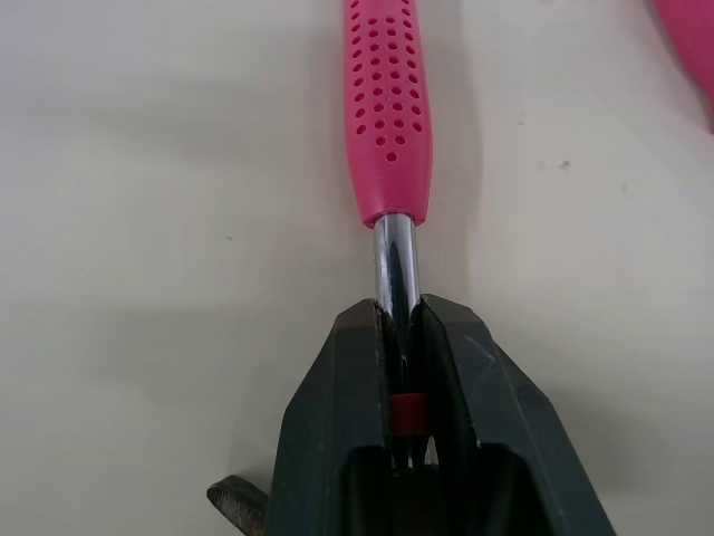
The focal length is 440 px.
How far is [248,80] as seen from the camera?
4.79 inches

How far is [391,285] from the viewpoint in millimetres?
92

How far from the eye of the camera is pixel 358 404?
62mm

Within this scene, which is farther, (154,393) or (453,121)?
(453,121)

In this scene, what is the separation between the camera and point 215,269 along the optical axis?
102 mm

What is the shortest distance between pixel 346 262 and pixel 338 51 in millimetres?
67

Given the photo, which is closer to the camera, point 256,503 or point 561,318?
point 256,503

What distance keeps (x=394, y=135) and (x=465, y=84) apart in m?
0.042

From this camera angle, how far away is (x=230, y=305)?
0.327ft

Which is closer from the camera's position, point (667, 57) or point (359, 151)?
point (359, 151)

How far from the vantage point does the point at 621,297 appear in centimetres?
10.6

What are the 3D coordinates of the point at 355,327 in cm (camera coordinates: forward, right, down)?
(7.8, -0.1, 1.0)

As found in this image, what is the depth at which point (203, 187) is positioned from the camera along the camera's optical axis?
10.9cm

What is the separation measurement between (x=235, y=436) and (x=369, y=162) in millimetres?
66

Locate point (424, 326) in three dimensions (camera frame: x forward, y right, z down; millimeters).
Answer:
(84, 12, 11)

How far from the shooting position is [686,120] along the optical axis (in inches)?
5.10

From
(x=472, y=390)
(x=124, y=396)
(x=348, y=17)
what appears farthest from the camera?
(x=348, y=17)

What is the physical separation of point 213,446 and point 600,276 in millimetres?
98

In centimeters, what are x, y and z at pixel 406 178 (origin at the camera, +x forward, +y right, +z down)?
(9.8, 1.0, -2.0)

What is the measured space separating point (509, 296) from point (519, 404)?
4.6cm

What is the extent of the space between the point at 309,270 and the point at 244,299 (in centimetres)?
1.6

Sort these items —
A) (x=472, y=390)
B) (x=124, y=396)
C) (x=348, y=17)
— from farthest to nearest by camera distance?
(x=348, y=17), (x=124, y=396), (x=472, y=390)

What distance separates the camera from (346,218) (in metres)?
0.112
